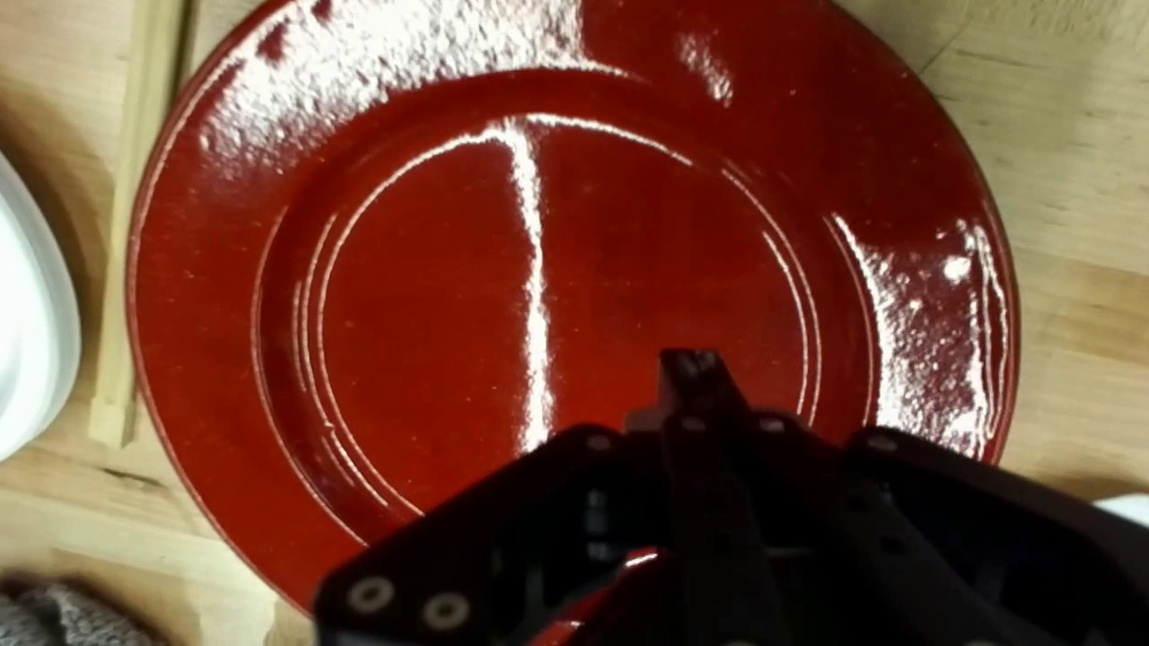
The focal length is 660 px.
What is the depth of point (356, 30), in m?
0.167
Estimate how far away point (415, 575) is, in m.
0.086
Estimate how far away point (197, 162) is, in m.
0.182
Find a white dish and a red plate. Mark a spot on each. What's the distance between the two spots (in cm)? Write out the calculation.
White dish: at (40, 306), depth ≈ 21.0 cm
Red plate: at (430, 297), depth ≈ 20.8 cm
Gap in the image plane ≈ 12.4 cm
Depth gap = 21.0 − 20.8 = 0.2 cm
Straight-line distance = √(gap in the image plane² + depth gap²) = √(12.4² + 0.2²) = 12.4 cm
